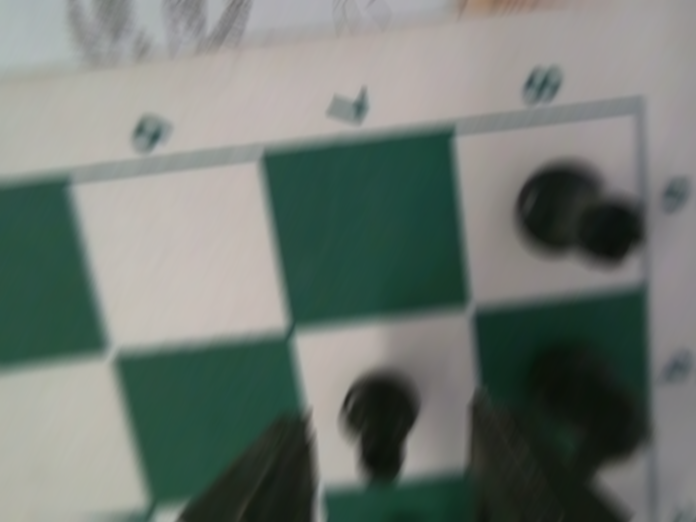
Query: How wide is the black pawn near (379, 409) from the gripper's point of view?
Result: 14 mm
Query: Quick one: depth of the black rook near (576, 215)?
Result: 94 mm
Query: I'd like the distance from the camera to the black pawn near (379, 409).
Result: 118 mm
